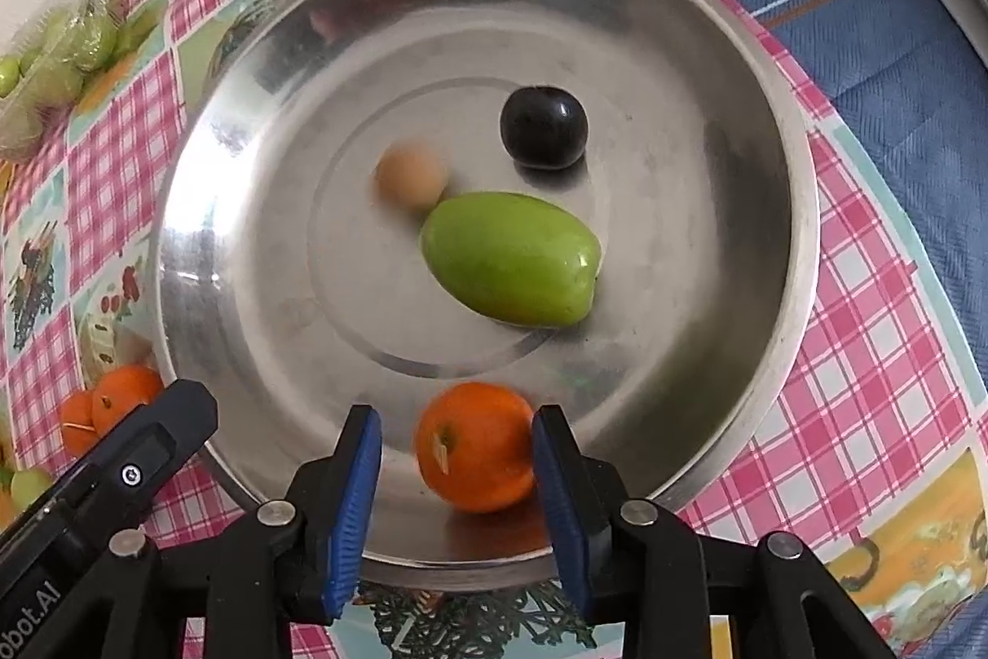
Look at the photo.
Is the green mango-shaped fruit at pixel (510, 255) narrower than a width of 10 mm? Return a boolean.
False
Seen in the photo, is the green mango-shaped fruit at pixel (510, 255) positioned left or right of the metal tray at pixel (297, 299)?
Right.
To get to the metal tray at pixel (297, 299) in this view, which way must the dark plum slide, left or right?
Left.
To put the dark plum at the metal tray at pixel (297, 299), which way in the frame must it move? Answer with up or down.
Down.
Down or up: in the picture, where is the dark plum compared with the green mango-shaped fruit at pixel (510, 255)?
Up.
